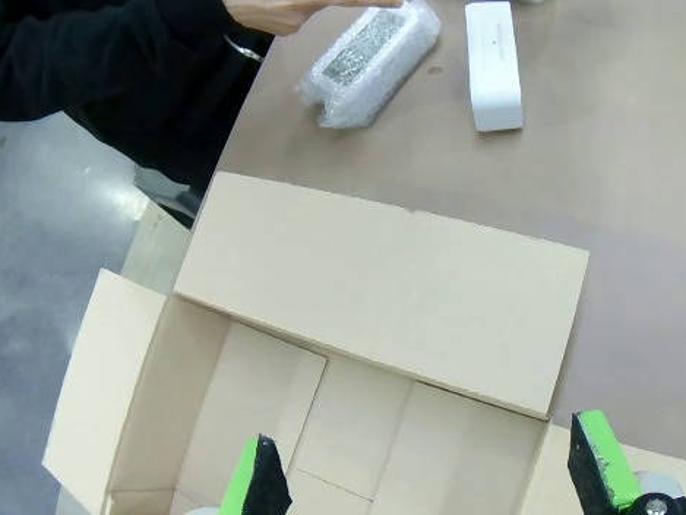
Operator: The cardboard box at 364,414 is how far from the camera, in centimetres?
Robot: roughly 48.2 cm
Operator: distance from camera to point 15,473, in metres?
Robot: roughly 1.857 m
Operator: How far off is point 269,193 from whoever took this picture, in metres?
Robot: roughly 0.465 m
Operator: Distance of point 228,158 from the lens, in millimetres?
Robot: roughly 646 mm
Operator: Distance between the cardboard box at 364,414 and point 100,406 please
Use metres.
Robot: roughly 0.265 m
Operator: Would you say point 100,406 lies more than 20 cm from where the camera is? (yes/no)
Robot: yes
